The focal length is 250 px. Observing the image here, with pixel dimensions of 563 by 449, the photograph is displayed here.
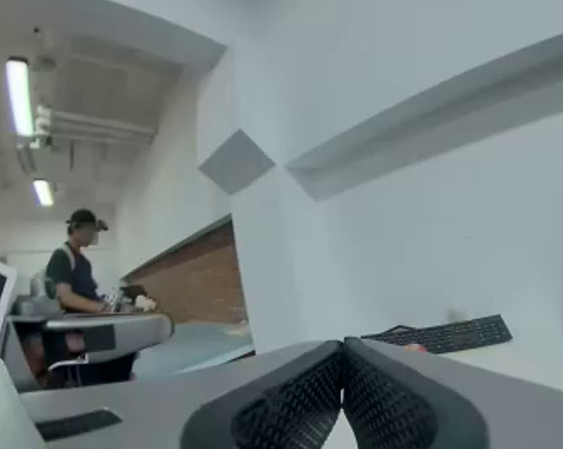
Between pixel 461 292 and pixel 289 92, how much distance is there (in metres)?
1.070

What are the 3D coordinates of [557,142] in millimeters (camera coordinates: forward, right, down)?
(428, 768, -235)

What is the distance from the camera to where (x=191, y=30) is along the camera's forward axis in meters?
1.074

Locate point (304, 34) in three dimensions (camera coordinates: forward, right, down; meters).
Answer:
(0.999, 0.071, -0.882)

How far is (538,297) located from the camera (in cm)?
48.3

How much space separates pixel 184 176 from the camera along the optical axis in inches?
84.86

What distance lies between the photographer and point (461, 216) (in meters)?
0.670

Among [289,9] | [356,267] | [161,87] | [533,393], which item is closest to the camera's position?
[533,393]

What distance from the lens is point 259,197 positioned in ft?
3.877

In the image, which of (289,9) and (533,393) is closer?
(533,393)

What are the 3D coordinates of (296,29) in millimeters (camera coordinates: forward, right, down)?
(1047, 32, -951)

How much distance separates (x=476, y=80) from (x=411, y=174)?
15.12 inches

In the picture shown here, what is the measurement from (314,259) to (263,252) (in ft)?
0.803

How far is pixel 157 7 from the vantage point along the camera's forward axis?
3.190 feet

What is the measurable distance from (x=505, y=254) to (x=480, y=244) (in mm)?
85

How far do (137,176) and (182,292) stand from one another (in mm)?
2111

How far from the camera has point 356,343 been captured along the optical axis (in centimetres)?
9.9

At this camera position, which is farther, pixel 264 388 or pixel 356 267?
pixel 356 267

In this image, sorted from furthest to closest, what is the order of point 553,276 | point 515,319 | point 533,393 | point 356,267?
point 356,267 → point 515,319 → point 553,276 → point 533,393

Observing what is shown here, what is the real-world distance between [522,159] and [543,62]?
0.319 m

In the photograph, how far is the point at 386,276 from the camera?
35.03 inches

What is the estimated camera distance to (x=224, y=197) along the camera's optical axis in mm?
1600

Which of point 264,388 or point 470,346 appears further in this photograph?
point 470,346
